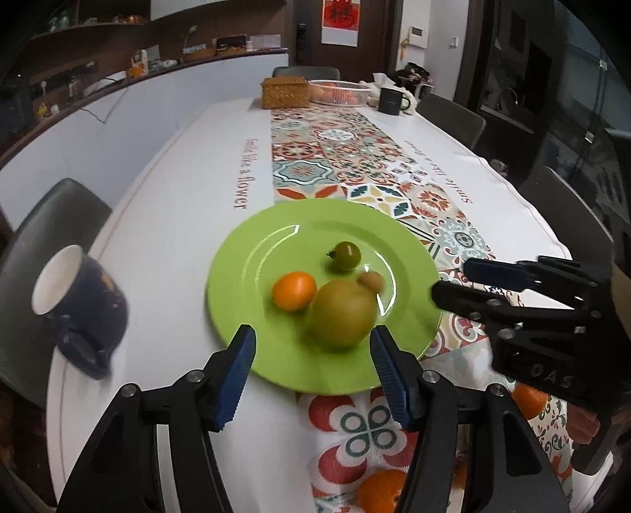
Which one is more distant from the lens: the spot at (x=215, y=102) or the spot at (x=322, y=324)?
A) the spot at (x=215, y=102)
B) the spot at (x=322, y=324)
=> A
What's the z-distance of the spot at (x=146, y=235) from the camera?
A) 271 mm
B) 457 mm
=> A
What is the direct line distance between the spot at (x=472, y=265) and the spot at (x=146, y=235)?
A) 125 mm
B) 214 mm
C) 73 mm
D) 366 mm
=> D
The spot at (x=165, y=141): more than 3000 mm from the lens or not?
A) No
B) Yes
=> A
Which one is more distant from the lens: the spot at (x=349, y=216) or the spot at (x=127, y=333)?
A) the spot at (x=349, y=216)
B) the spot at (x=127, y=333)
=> A
